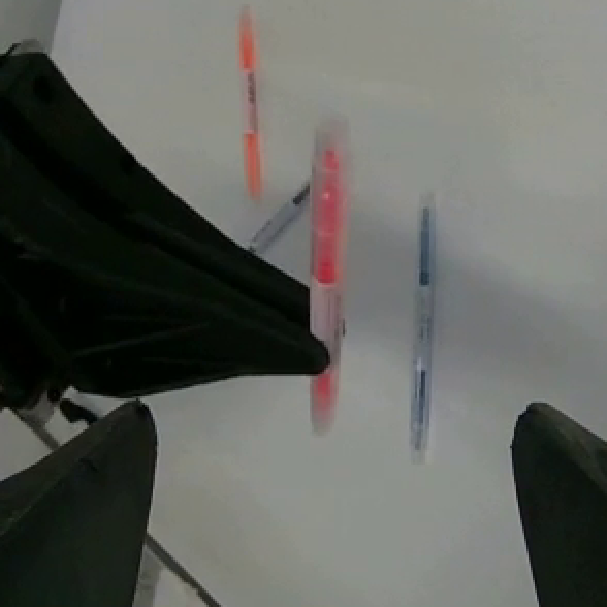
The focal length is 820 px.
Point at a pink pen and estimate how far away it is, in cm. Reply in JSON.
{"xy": [331, 137], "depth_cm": 52.9}
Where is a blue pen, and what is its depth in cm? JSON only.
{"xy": [428, 203], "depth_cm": 47.1}
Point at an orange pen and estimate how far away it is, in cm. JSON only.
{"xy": [244, 17], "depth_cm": 59.9}
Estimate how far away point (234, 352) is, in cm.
25.4
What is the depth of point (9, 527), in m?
0.087
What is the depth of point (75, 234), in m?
0.227
